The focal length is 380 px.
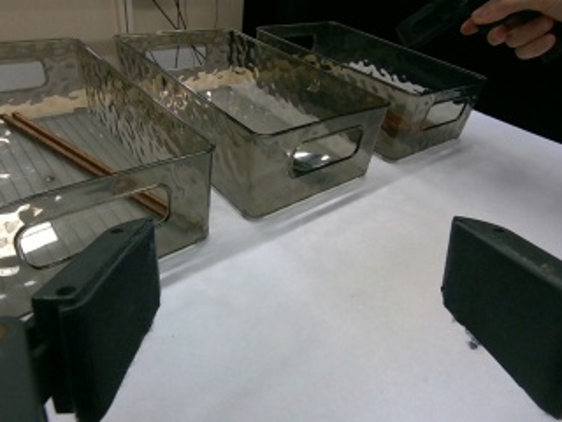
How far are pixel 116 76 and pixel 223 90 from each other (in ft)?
0.676

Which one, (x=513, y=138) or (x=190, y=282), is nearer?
(x=190, y=282)

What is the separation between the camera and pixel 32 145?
1.146 ft

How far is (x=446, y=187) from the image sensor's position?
1.294 ft

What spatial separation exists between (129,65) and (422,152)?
0.338 m

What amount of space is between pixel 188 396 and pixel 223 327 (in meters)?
0.044

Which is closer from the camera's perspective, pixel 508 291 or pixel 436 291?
pixel 508 291

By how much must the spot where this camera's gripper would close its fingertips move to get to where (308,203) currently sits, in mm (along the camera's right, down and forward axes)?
(17, -15, 224)

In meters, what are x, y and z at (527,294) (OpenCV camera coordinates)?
(0.048, 0.016, 0.074)

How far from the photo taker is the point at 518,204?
1.262 ft

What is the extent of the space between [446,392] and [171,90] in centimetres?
30.5

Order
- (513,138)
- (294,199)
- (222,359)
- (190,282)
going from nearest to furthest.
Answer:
(222,359) → (190,282) → (294,199) → (513,138)

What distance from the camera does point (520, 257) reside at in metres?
0.077

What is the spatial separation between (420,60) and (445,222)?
26.8 cm

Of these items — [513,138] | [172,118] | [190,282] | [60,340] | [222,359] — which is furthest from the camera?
[513,138]

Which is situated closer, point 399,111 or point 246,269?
point 246,269

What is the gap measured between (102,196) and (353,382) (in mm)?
169

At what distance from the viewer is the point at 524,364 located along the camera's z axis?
76 mm

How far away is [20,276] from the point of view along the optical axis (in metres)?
0.195

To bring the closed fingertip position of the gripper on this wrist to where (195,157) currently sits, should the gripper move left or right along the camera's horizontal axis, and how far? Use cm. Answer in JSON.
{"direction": "left", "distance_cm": 5.9}

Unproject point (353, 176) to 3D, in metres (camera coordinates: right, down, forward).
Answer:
(0.071, -0.033, 0.372)

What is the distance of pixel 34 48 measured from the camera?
36.0 cm

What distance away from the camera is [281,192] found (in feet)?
1.012

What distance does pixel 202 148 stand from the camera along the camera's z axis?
24.9 cm

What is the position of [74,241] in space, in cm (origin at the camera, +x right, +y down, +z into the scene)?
(-14.3, 2.1, 26.1)

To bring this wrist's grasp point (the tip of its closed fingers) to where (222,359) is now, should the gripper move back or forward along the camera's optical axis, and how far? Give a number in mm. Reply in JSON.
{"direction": "forward", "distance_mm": 94}

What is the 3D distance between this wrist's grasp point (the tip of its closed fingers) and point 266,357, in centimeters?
12.5
